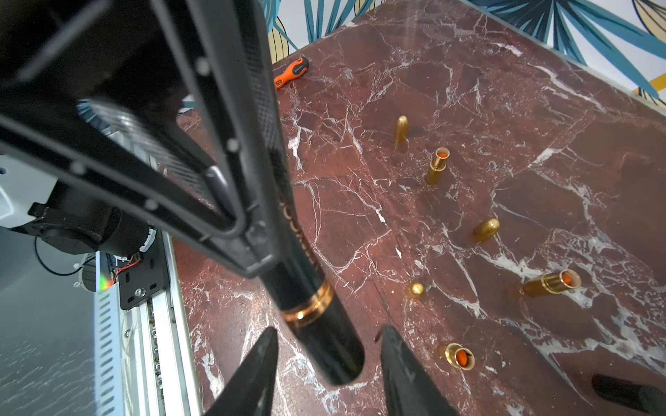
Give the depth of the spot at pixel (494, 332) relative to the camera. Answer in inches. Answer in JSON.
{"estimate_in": 10.2}

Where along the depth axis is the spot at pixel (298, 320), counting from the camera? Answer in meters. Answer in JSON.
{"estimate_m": 0.075}

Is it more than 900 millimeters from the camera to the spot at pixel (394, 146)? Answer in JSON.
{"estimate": false}

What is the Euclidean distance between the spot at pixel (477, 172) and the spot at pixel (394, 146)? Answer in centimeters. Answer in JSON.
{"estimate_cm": 12.4}

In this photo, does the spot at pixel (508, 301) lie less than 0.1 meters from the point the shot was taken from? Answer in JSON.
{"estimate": false}

